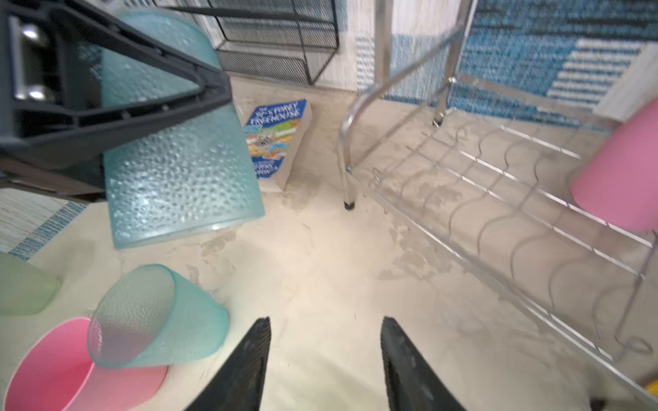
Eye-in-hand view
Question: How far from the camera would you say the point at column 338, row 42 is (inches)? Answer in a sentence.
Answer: It's about 18.0 inches away.

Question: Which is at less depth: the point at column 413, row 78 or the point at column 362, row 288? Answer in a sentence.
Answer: The point at column 362, row 288 is the nearer one.

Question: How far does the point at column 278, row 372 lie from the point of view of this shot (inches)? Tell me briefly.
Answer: Close to 10.2 inches.

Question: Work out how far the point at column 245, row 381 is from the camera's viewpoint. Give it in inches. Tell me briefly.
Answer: Estimated at 2.7 inches.

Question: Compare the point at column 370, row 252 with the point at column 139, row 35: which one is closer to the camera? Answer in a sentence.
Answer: The nearer one is the point at column 139, row 35.

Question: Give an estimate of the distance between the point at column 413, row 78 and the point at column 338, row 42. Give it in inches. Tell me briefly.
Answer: Somewhere around 6.5 inches.

